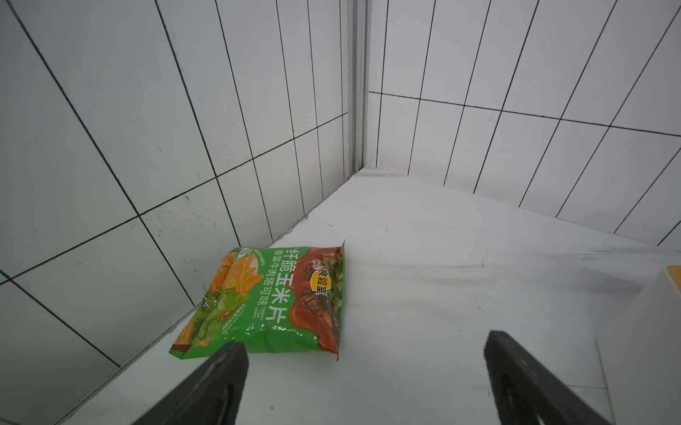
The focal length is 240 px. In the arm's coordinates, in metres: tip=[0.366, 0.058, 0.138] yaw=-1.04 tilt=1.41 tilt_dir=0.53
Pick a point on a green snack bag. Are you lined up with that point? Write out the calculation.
Green snack bag: pixel (273, 302)
Where the gripper would land, going straight down: below the picture
Error right in the picture: about -0.068 m
Error up in the picture: about 0.083 m
Picture right, in the arm's axes = (cos(yaw), sin(yaw)) = (cos(-1.04), sin(-1.04)) = (0.506, -0.862)
Picture up, in the arm's axes = (-sin(yaw), cos(yaw)) = (0.862, 0.506)
Move = error right * picture right + error up * picture up = -0.068 * (0.506, -0.862) + 0.083 * (0.862, 0.506) = (0.037, 0.101) m
Target = tip + move = (0.366, 0.058) + (0.037, 0.101) = (0.403, 0.159) m
Distance to move = sqrt(0.037^2 + 0.101^2) = 0.108 m
Lined up (within 0.02 m)? 0.108 >= 0.02, so no
